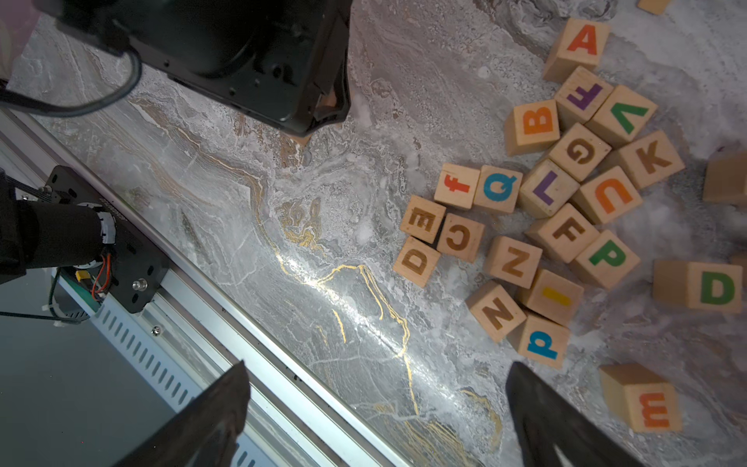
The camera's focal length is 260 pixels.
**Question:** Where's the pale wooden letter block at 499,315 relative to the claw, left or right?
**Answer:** right

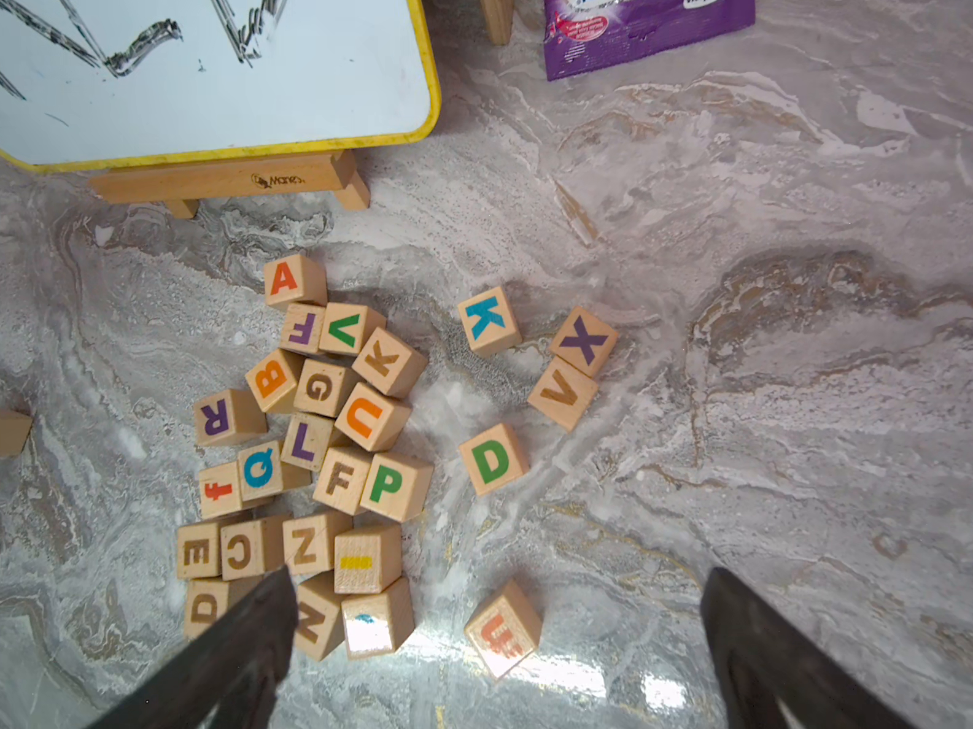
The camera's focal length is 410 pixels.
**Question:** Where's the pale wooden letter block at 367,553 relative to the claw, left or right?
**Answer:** left

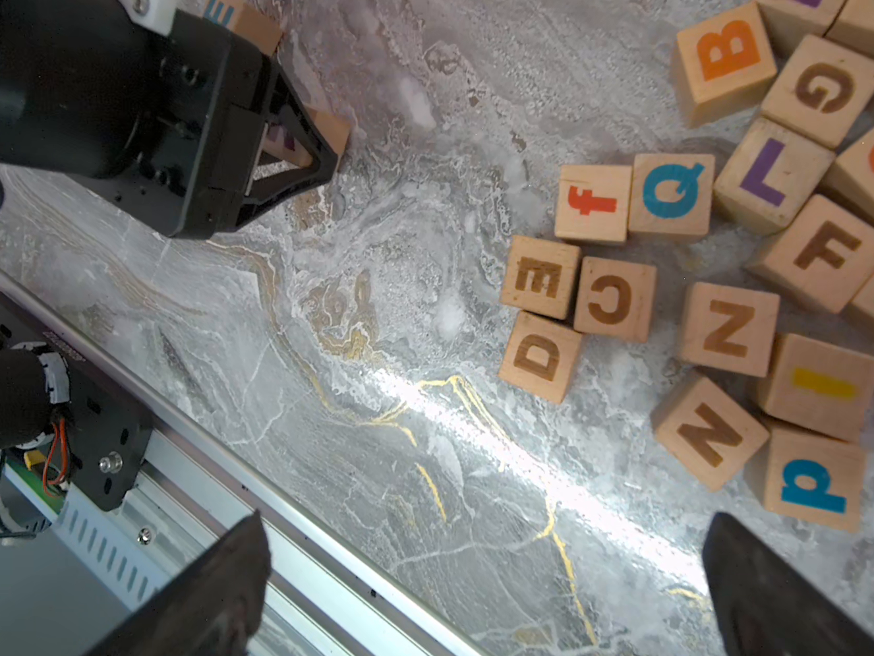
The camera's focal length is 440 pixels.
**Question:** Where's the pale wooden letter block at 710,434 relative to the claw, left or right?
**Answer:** right

